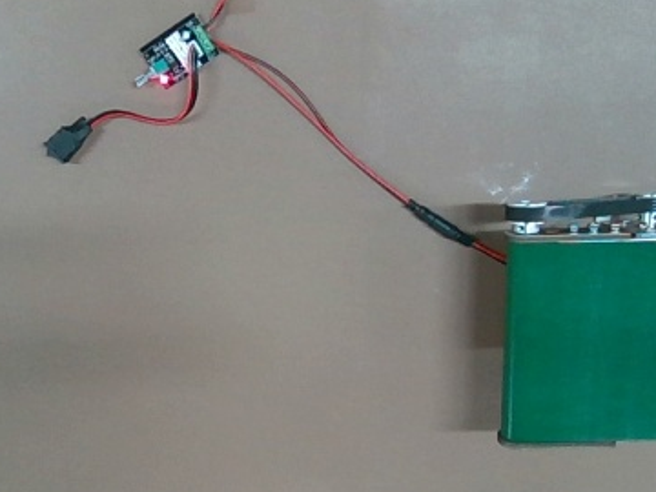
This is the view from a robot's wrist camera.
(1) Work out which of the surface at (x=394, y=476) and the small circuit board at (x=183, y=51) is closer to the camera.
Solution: small circuit board at (x=183, y=51)
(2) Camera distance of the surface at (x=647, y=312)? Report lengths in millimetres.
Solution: 514
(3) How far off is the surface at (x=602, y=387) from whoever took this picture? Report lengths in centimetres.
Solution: 52.2
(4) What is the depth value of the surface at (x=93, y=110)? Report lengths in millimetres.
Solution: 526
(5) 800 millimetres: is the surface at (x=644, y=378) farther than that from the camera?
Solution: no
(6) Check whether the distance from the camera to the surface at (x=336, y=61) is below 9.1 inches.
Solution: no
